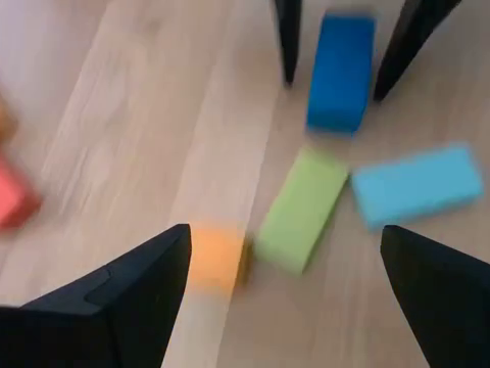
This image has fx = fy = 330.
Which horizontal direction in the camera image points from the green bar toward the small light-blue block at (408, 188): left or right?
[A] left
[B] right
Answer:
B
In a mirrored copy of the camera image, which side of the red block at (2, 200) would the green bar appear on: left or right?
[A] left
[B] right
Answer:
A
Moving the small light-blue block at (408, 188) away from the photo's centre by pushing: which side is the pusher on, right or left?
[A] right
[B] left
Answer:
B
If the gripper and the red block at (2, 200) were listed in the camera's left-to-right order, would the red block at (2, 200) come last?
[A] no
[B] yes
Answer:
A
